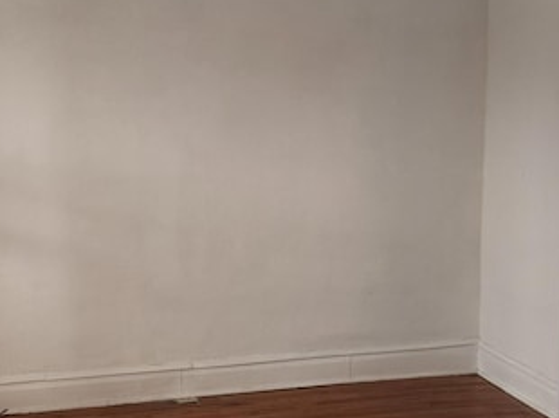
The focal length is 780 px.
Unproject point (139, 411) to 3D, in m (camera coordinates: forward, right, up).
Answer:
(4.21, -0.76, -1.10)

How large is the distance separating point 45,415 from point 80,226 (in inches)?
40.6

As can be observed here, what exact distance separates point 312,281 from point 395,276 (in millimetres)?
523

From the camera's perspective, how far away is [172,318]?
4384mm

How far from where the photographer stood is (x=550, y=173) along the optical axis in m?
4.08

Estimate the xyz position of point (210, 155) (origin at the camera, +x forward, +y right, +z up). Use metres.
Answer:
(4.36, -0.39, 0.29)

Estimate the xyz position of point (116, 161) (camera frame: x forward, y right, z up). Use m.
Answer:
(4.24, -0.88, 0.26)

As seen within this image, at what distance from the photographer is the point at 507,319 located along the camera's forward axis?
14.9 feet

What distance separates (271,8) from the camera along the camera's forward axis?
4.38 metres

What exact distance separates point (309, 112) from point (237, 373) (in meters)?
1.56

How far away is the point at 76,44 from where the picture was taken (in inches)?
163

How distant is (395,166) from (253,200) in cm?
89

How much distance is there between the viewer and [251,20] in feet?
14.3

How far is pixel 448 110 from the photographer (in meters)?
4.69

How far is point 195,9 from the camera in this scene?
168 inches

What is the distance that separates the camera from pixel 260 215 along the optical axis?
4464 millimetres

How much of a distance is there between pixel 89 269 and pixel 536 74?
263cm

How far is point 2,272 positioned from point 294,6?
2155mm
